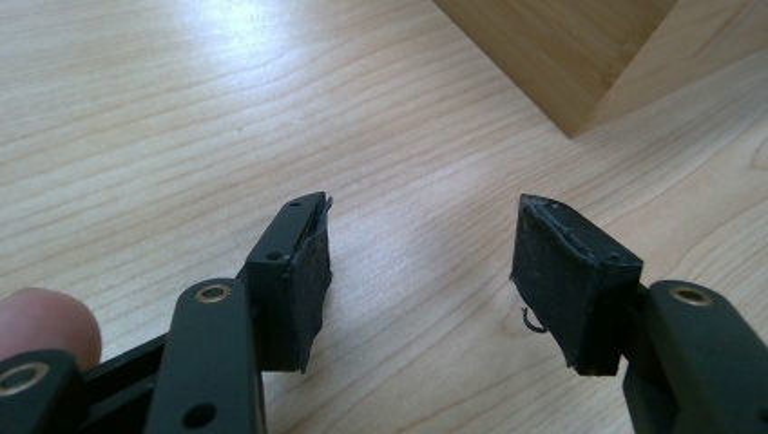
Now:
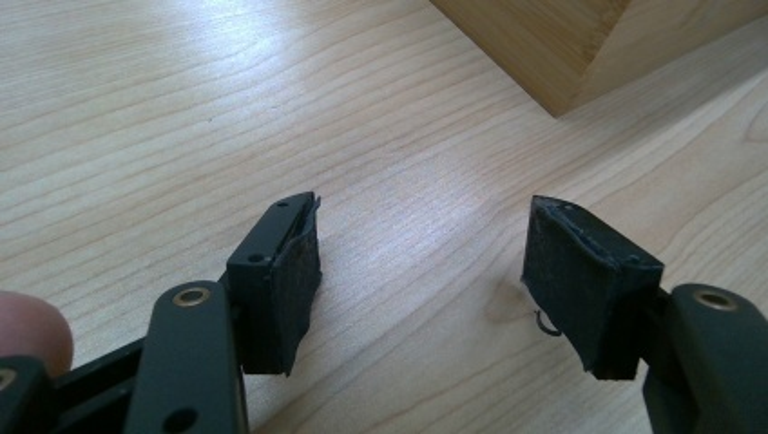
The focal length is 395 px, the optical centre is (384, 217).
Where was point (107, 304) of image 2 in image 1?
[143, 306]
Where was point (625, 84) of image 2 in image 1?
[638, 108]
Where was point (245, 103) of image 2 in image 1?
[274, 114]
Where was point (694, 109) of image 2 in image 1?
[703, 135]
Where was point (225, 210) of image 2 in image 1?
[255, 218]
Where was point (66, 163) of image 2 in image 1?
[102, 167]
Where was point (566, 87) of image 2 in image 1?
[583, 111]
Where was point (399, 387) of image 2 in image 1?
[421, 395]
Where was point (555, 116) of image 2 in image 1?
[570, 138]
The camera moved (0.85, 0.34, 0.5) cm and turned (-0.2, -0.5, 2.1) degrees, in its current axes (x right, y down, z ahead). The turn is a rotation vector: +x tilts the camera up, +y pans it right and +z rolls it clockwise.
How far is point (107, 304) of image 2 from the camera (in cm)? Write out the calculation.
Match in image 1: (143, 306)
Lens distortion: small
Corrected for the turn = (143, 306) rotated by (0.2, 0.5, -2.1) degrees = (151, 313)
Parallax in x = 151 - 107 = 44 px
Pixels from centre = 151 - 384 = -233 px
Depth = (focal length · move right - pixels from centre · move ahead) / parallax = (395 · 0.85 - (-233) · 0.5) / 44 = (335.75 - (-116.5)) / 44 = 452.25 / 44 = 10.3 cm
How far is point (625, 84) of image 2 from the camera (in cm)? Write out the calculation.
Match in image 1: (638, 108)
Lens distortion: small
Corrected for the turn = (638, 108) rotated by (0.2, 0.5, -2.1) degrees = (639, 97)
Parallax in x = 639 - 625 = 14 px
Pixels from centre = 639 - 384 = 255 px
Depth = (focal length · move right - pixels from centre · move ahead) / parallax = (395 · 0.85 - 255 · 0.5) / 14 = (335.75 - 127.5) / 14 = 208.25 / 14 = 14.9 cm
